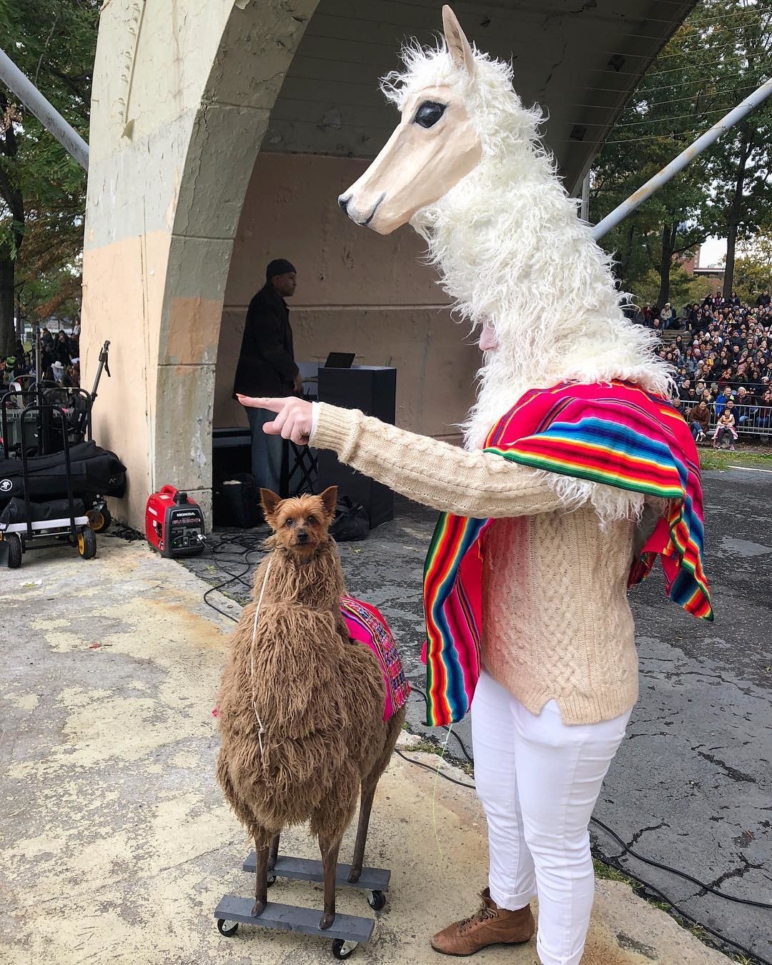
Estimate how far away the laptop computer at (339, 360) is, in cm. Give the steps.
Edge pixels: (326, 359), (354, 360)
Real size: about 26.2 cm
Size in the image = sqrt((354 - 326)^2 + (360 - 359)^2) = 28 px
Focal length: about 830 px
Depth = focal length * real size / size in the image = 830 * 26.2 / 28 = 776.6 cm
